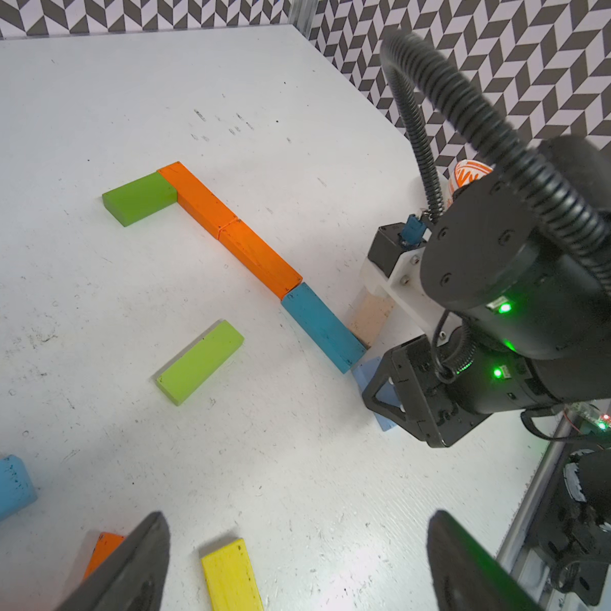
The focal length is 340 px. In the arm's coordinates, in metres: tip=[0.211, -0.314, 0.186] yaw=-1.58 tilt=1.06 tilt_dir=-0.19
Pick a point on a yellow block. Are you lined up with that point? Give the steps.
Yellow block: pixel (231, 584)
Going straight down, the gripper lands at: (209, 540)
Error right in the picture ≈ 0.014 m
Error up in the picture ≈ -0.023 m
Picture right, in the arm's axes = (cos(yaw), sin(yaw)) = (cos(-1.58), sin(-1.58)) = (-0.009, -1.000)
Picture up, in the arm's axes = (-sin(yaw), cos(yaw)) = (1.000, -0.009)
Move = error right · picture right + error up · picture up = 0.014 · (-0.009, -1.000) + (-0.023) · (1.000, -0.009) = (-0.023, -0.014) m
Target = tip + move = (0.211, -0.314) + (-0.023, -0.014) = (0.188, -0.328) m
Distance to move = √((-0.023)² + (-0.014)²) = 0.027 m
Lined up (within 0.02 m)? 0.027 ≥ 0.02, so no
